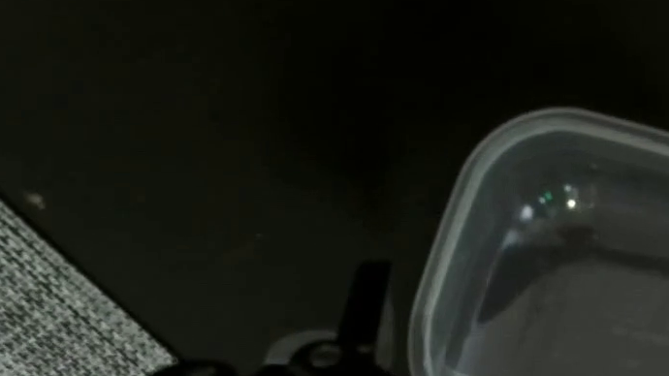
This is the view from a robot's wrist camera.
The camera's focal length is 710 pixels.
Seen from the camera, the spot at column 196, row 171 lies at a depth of 17.8 centimetres.
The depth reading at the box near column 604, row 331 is 18.4 centimetres.
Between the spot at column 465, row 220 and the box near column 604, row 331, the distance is 5.2 centimetres.
